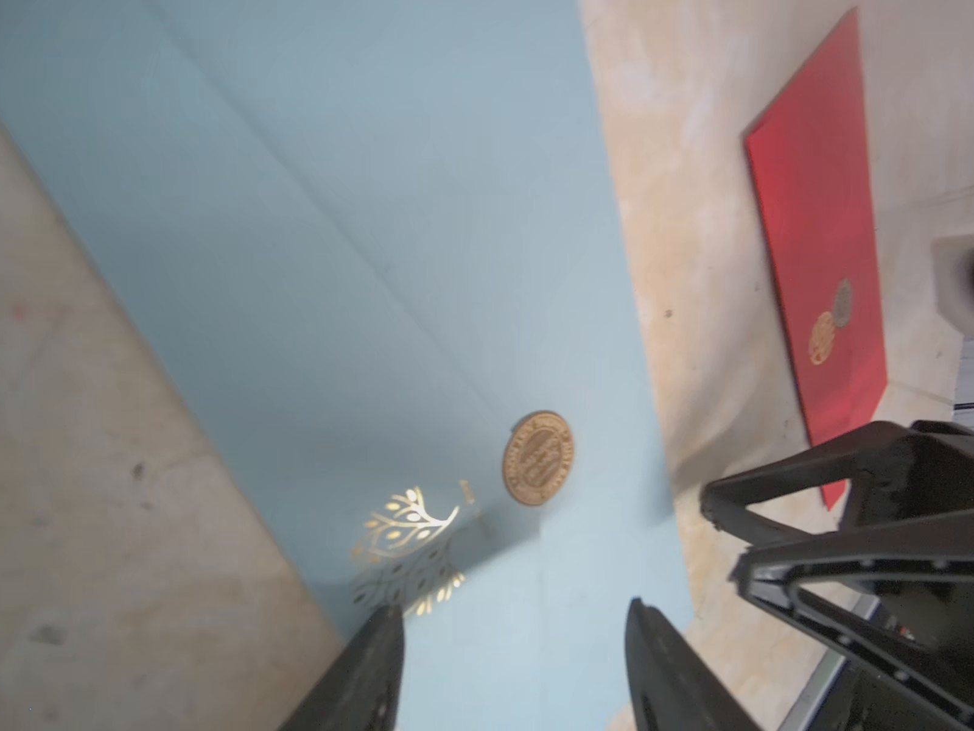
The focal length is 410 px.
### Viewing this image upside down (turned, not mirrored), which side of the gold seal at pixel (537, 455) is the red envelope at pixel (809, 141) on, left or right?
left

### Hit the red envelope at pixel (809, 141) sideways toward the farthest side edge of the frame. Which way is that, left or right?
left

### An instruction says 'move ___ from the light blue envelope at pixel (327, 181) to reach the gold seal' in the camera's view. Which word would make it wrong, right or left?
left

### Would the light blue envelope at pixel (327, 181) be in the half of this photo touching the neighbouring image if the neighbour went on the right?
no

